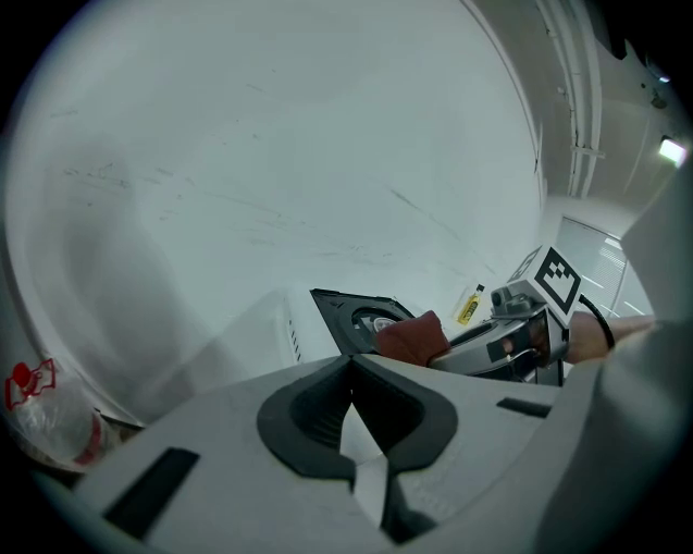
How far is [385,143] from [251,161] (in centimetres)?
24.7

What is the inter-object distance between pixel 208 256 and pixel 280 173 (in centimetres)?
17.9

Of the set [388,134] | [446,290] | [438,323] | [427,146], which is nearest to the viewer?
[438,323]

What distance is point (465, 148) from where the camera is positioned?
34.8cm

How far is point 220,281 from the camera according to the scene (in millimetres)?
248

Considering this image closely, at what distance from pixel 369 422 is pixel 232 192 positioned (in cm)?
31.3

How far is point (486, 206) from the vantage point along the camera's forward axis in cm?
50.5

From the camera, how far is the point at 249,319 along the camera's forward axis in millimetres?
300

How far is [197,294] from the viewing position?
23.6cm

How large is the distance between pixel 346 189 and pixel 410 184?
0.161 m

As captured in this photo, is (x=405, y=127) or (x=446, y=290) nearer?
(x=405, y=127)

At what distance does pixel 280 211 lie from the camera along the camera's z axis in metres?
0.249

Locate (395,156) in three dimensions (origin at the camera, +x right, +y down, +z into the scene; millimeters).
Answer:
(100, -249, 285)

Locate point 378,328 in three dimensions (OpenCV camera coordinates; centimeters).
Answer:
(4.8, 7.9, 24.3)

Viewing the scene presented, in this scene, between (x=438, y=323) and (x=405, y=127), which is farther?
(x=405, y=127)

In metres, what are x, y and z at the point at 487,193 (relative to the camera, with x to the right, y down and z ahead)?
(0.549, -0.326, 0.478)

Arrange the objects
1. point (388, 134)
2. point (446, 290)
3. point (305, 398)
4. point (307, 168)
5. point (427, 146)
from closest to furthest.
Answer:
point (305, 398)
point (307, 168)
point (388, 134)
point (427, 146)
point (446, 290)

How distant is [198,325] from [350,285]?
1.101 ft

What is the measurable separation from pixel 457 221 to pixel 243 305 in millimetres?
623

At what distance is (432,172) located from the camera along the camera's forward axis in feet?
1.108

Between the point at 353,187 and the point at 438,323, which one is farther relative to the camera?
the point at 353,187

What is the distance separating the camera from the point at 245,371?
0.345 m

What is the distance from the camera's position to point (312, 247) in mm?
300
